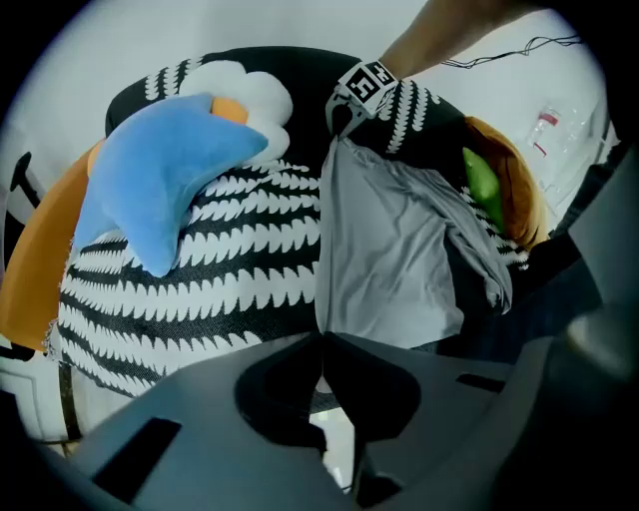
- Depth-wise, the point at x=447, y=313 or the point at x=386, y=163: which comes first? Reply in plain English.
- Going with the point at x=447, y=313.
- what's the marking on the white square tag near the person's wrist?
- a black blocky marker pattern
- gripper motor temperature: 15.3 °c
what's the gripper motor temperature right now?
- 15.3 °c
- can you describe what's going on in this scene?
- a gripper is facing a sofa or seat draped in a patterned black and white cover, with a blue plush cushion and a grey piece of clothing on it. someone's arm reaches in from the top, by another gripper with a square tag that's at the top of the grey clothing. there's also a clear plastic bottle and some dark cables off to the right.
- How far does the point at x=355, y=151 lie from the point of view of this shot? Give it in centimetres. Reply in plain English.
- 37.2 centimeters from the camera.
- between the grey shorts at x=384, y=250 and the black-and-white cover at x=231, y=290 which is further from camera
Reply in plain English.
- The grey shorts is the farther one.
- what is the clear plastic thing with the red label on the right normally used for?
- it's a bottle, normally used for holding water or another drink.
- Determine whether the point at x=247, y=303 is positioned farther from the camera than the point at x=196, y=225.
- no
